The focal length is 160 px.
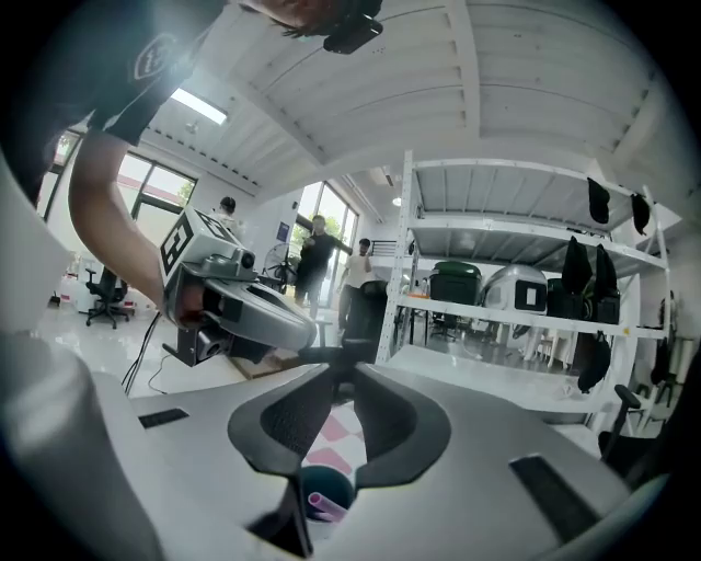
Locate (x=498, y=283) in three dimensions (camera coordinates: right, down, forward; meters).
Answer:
(0.762, 0.018, 0.681)

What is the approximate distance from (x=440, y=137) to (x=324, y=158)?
1504mm

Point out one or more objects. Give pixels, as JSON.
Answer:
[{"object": "pink straw", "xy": [323, 505]}]

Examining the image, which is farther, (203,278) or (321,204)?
(321,204)

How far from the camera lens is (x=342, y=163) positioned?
1.850 m

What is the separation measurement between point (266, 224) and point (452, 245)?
3463 mm

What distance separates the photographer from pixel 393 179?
4439 mm

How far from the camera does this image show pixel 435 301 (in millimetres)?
716

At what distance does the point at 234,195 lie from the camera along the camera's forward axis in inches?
100.01

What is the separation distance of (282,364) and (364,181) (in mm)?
5288

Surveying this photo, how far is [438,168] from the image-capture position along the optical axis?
0.813 meters

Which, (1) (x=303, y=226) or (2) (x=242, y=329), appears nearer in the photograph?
(2) (x=242, y=329)

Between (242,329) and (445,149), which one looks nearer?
(242,329)

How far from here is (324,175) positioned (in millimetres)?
2116

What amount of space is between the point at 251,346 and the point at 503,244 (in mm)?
1224

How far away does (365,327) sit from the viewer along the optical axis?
4.556 ft

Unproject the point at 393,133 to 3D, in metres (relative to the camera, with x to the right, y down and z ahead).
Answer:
(0.490, -1.688, 1.492)

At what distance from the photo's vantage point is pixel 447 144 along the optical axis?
1.251 metres
